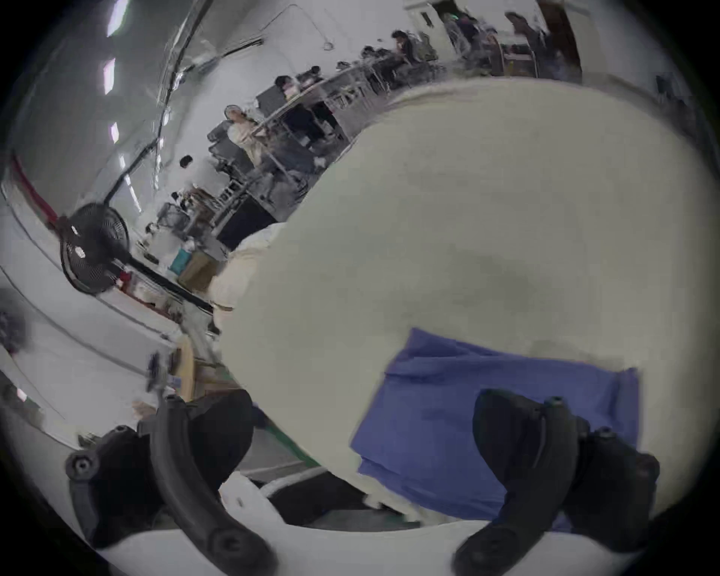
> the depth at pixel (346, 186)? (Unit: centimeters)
approx. 49.9 cm
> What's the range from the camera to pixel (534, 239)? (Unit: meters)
approx. 0.223 m
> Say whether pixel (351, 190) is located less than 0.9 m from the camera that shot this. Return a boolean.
true
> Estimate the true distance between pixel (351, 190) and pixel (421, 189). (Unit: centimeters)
approx. 18.6 cm
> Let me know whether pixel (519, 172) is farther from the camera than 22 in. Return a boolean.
false
